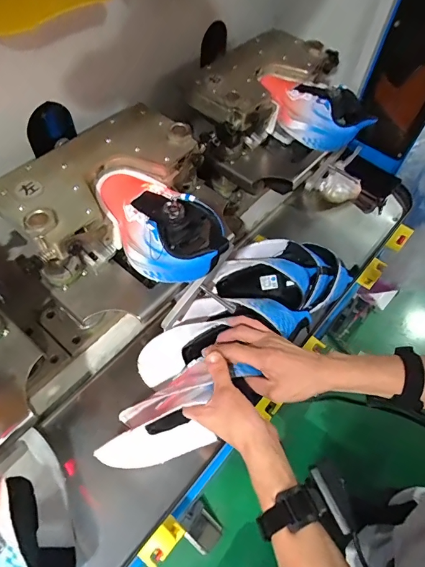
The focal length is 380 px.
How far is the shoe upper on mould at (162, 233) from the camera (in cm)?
50.9
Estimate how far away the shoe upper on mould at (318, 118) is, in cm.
67.2
